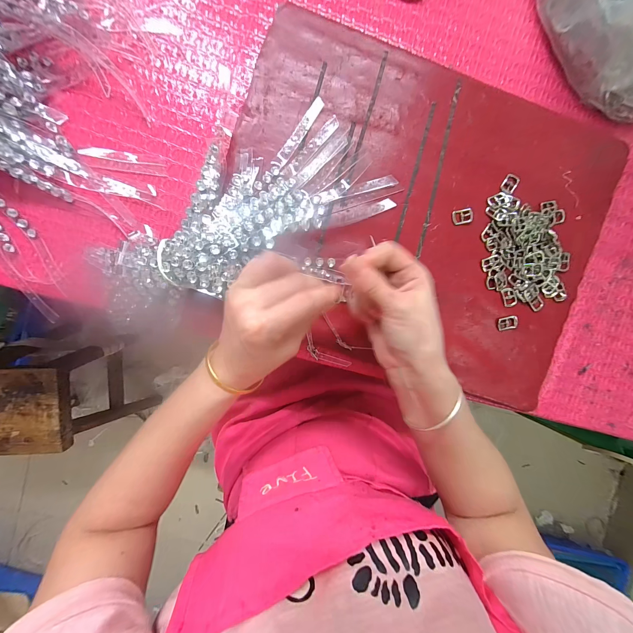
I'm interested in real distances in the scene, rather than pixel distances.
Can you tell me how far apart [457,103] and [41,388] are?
0.906 meters

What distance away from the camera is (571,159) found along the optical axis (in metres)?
0.282

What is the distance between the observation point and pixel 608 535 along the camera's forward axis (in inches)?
45.13

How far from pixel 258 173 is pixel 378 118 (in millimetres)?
133

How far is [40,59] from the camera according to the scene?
262 mm

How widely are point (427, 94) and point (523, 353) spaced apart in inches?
11.52

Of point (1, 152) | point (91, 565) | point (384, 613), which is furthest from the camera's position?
point (1, 152)

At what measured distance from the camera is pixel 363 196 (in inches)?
10.77

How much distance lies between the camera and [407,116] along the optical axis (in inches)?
10.63

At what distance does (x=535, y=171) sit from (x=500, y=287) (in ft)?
0.415

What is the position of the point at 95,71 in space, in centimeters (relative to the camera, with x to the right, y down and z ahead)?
(-22.0, -24.3, 26.6)

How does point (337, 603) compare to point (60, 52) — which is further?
point (60, 52)

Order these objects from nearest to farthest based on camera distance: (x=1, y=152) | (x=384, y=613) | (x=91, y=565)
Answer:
(x=384, y=613) → (x=91, y=565) → (x=1, y=152)

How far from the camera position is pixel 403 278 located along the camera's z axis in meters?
0.208

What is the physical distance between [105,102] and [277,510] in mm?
429

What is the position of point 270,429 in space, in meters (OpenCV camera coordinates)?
(-0.069, 0.168, 0.398)

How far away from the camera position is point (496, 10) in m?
0.289

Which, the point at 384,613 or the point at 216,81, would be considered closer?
the point at 384,613

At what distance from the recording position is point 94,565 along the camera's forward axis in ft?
0.672

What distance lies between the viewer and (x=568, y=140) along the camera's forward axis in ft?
0.928

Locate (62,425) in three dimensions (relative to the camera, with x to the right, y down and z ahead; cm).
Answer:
(-58.4, 25.0, 61.5)

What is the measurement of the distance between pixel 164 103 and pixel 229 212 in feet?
0.522
